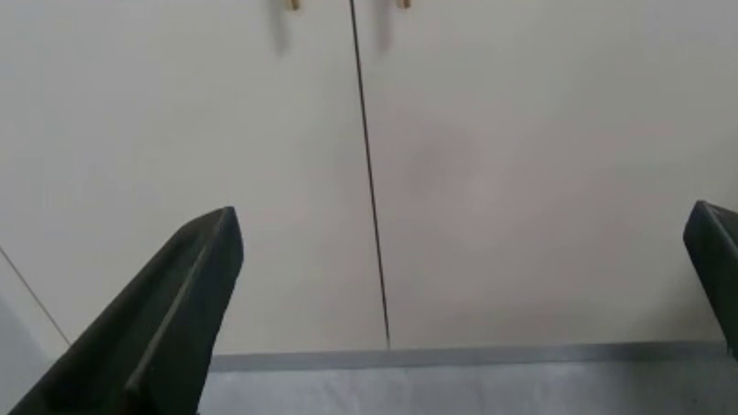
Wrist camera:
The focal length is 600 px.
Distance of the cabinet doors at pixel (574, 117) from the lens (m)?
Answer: Somewhere near 0.498 meters.
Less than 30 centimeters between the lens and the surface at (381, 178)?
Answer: no
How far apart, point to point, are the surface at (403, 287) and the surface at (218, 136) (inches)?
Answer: That's roughly 9.7 inches.
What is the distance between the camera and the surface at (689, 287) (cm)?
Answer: About 63.3 centimeters from the camera.
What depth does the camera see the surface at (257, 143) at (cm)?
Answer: Close to 52.5 centimeters.
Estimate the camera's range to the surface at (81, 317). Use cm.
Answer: Looks like 68.9 centimeters.
